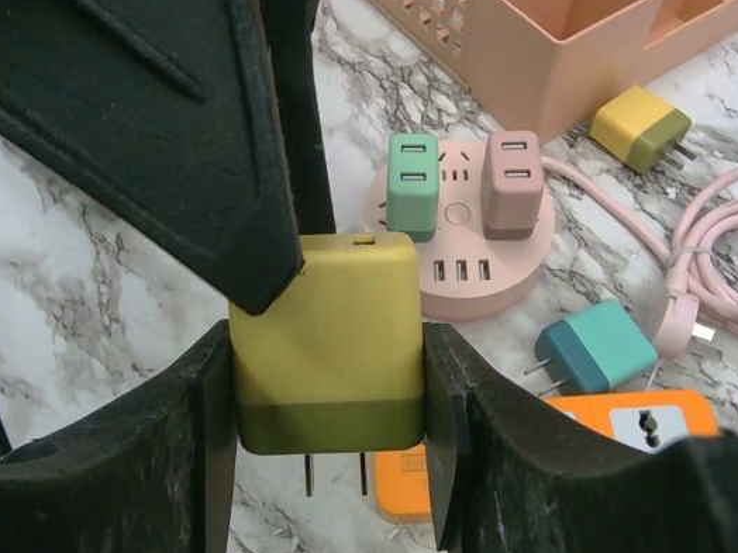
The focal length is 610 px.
What's the extra depth of the teal charger located at (596, 346) beyond the point at (317, 366)? Reply in plain English.
=> Depth difference is 183 mm.
how much farther is the pink round hub located at (466, 269) compared to the yellow plug located at (328, 339)
Reply in plain English.
=> The pink round hub located at (466, 269) sits 205 mm further back.
Say whether the point at (464, 512) is located less than 60 mm from the camera that shot this.
=> No
I want to know how far the teal charger located at (596, 346) is from the point at (317, 366). Reply in plain English.
=> 222 mm
Depth-wise, the point at (676, 397) or the point at (286, 263): which comes first? Reply in plain English.
=> The point at (286, 263) is nearer the lens.
How far into the scene is the point at (128, 414), counting from the camera? Reply in plain English.
=> The point at (128, 414) sits about 90 mm away.
In three-dimensional space, how far apart are the yellow plug located at (328, 339) and the pink round hub located at (466, 269)? Reply in plain English.
=> I'd say 215 mm.
